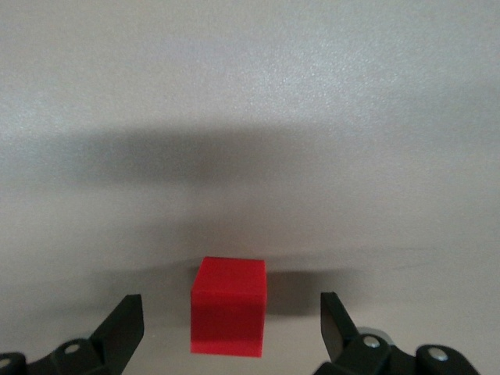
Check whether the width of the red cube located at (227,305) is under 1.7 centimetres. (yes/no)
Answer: No
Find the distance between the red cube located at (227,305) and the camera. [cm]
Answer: Roughly 13.4 centimetres from the viewpoint.
